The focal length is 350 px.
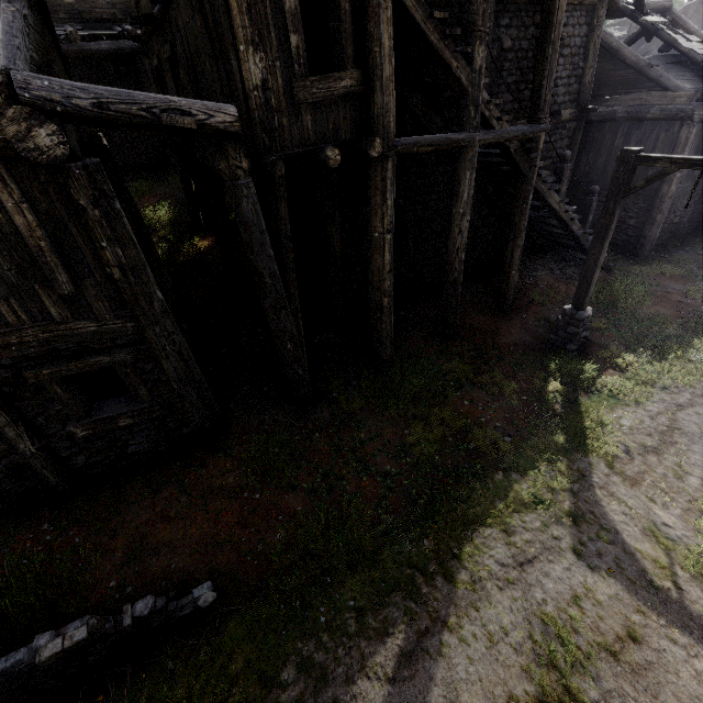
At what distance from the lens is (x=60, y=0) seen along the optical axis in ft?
50.9

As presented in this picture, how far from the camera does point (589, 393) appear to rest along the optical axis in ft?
26.8

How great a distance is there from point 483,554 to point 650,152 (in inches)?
628

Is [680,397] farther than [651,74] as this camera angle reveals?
No

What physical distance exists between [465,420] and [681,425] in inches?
169

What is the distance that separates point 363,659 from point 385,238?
6.92 metres

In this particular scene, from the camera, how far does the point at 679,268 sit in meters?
13.5

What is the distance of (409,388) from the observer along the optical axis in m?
7.86

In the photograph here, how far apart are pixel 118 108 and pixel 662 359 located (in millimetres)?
12317

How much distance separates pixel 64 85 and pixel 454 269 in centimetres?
792

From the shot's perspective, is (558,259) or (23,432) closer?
(23,432)

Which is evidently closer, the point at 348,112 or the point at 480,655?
the point at 480,655

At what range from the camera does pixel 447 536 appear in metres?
5.33

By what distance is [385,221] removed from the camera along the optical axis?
7.33 meters

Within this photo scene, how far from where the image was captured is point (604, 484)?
6043 mm

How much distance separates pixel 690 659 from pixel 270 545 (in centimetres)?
531

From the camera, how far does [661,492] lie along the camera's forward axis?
5.91 m

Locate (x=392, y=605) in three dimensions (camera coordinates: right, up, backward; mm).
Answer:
(539, -3326, -4598)

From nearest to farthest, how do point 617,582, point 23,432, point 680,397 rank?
point 617,582, point 23,432, point 680,397

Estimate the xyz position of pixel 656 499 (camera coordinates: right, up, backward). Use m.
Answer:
(5.04, -2.44, -5.82)

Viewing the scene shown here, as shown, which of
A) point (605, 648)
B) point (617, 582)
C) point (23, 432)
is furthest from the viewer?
point (23, 432)

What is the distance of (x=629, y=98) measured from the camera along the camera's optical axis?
13234mm

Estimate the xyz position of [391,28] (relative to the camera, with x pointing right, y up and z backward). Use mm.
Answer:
(666, 5374, -5840)
